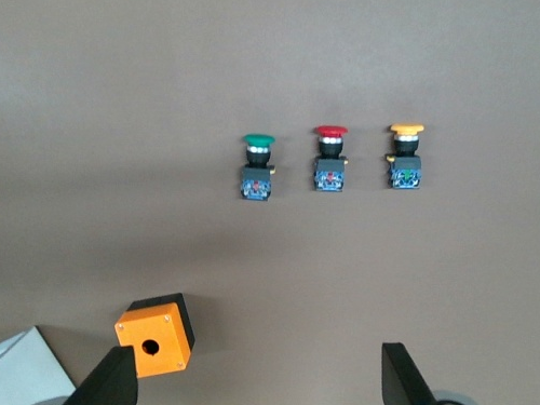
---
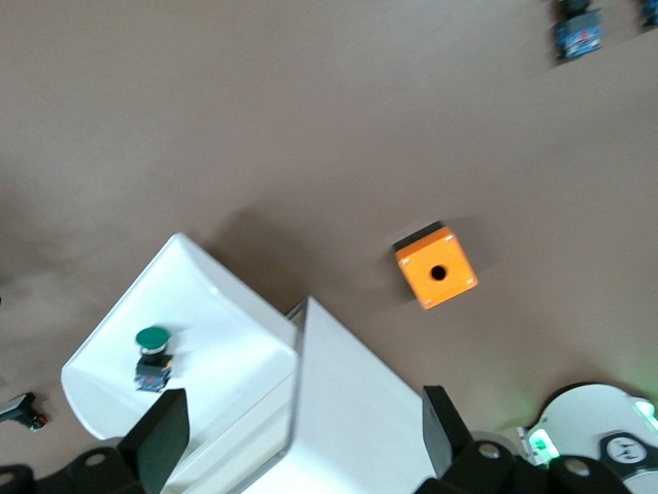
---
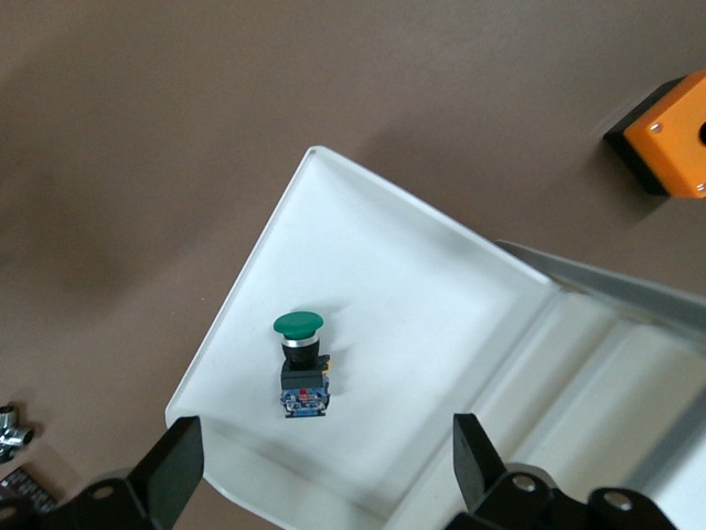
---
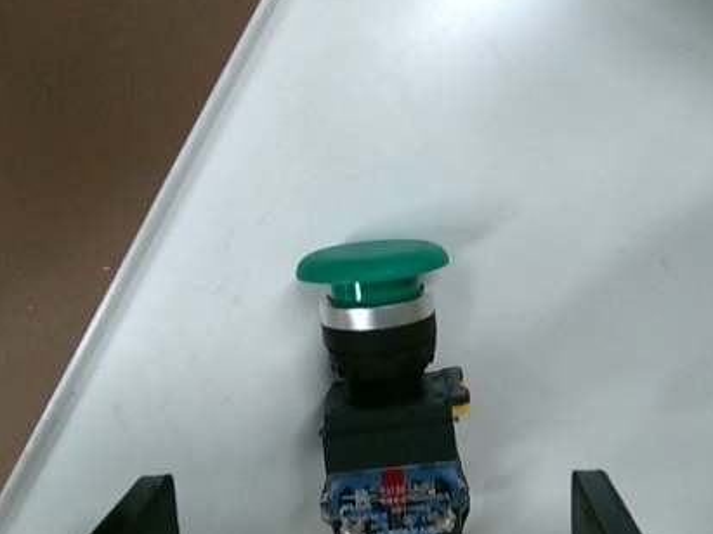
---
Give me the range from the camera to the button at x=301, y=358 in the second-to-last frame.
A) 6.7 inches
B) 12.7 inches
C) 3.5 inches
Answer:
B
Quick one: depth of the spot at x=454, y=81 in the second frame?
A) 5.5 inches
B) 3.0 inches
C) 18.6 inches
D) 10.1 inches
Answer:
C
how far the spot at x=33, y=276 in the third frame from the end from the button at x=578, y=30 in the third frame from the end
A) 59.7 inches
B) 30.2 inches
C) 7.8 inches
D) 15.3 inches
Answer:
B
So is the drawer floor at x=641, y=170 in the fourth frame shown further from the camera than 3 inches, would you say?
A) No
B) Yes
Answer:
B
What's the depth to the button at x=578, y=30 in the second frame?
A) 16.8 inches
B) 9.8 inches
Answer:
A
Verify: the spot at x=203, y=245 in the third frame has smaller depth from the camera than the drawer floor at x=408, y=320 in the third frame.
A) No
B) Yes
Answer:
A
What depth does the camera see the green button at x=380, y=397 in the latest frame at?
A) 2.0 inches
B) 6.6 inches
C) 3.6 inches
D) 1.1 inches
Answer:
B
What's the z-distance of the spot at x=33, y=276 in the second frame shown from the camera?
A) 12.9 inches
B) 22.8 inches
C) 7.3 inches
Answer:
B
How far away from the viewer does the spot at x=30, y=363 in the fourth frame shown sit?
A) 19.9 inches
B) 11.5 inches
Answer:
B
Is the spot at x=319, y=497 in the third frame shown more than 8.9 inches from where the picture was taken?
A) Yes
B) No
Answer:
A
